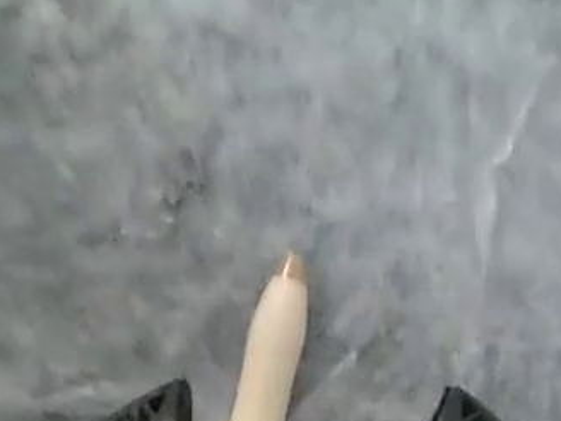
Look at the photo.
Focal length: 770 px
viewer distance to pixel x=524, y=40 ... 16.8 cm
the beige pencil at x=262, y=420 camera depth ... 15.0 cm
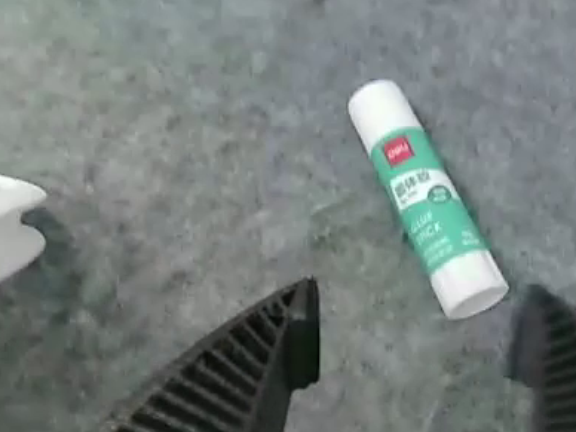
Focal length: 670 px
viewer distance to the green-and-white cylindrical glue stick at x=428, y=198 ... 20.3 cm
pixel x=465, y=138 camera depth ... 23.8 cm
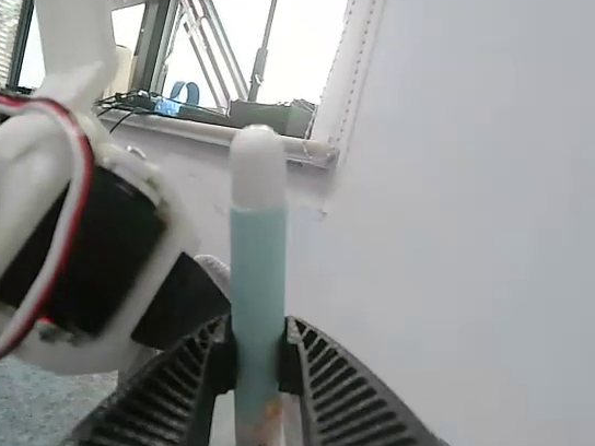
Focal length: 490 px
viewer distance to the pen at x=258, y=261 ... 11.2 cm
pixel x=545, y=242 camera depth ... 48.3 cm
